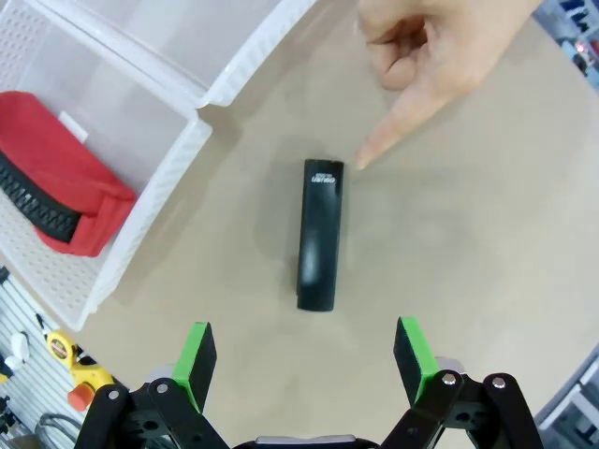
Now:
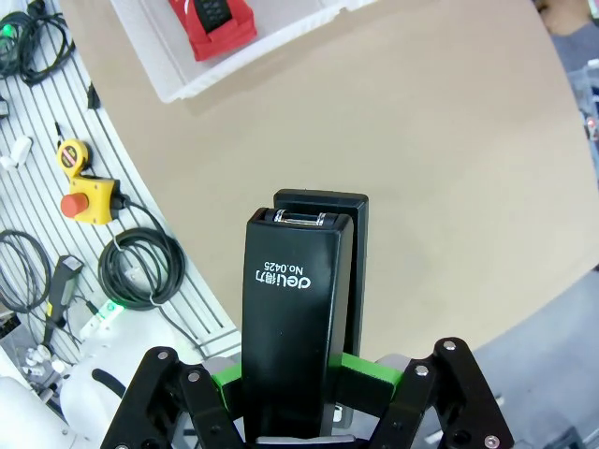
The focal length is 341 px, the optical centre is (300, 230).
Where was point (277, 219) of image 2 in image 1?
moved
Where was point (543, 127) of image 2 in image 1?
[546, 124]
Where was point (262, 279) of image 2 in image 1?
moved
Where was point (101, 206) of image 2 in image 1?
hidden
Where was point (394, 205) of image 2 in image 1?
[390, 323]
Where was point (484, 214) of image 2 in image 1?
[509, 277]
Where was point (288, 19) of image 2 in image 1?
[163, 156]
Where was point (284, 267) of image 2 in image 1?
moved
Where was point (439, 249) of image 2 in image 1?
[466, 342]
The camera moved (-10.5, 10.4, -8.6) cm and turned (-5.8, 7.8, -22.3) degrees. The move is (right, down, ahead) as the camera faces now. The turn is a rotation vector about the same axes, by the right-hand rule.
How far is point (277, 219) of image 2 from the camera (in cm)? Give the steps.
Match in image 1: it moved, so can't triangulate
Depth ≈ 9.1 cm
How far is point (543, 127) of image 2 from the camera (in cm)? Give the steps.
Match in image 1: (546, 124)
Lens distortion: too large to triangulate
Depth ≈ 36.9 cm
